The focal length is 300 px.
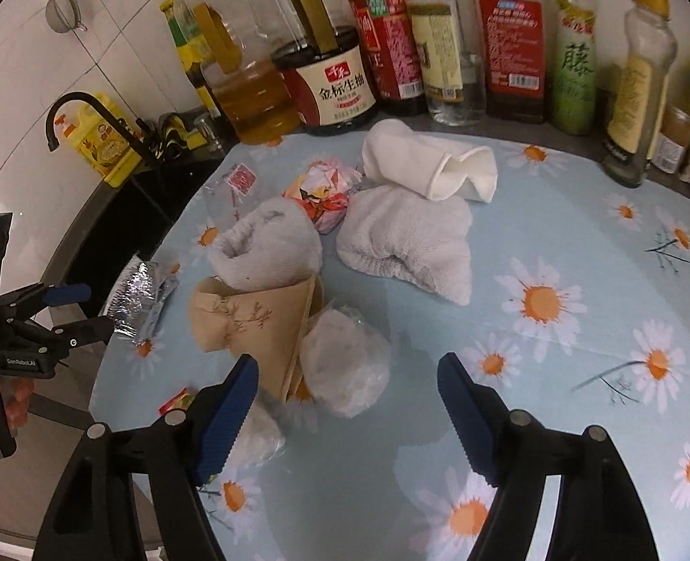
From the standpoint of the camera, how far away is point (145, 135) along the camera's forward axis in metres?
0.51

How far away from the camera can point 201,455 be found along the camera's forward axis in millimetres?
63

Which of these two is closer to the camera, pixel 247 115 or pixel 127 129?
pixel 247 115

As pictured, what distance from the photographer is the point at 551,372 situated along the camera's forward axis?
136mm

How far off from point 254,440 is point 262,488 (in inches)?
1.51

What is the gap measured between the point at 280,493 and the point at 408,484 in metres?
0.08

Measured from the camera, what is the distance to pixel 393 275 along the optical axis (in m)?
0.20

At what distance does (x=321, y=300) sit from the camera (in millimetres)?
196

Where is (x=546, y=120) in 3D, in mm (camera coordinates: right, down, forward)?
(219, -175, 232)

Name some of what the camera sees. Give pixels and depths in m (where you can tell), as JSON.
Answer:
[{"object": "crumpled clear plastic wad", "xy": [346, 362]}, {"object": "crumpled printed wrapper", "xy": [324, 192], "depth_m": 0.211}, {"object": "red-yellow wrapper", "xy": [177, 401], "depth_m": 0.190}, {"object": "flattened brown paper cup", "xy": [257, 324], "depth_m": 0.153}]

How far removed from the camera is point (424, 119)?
285 millimetres

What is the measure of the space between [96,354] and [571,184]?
0.55 metres

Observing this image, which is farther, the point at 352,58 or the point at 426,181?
the point at 352,58

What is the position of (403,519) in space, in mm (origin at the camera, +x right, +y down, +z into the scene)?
(32, 130, 121)

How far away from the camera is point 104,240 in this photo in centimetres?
52.4

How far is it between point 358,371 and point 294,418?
2.75 inches

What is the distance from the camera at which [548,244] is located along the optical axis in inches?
6.86

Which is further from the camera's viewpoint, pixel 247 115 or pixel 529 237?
pixel 247 115
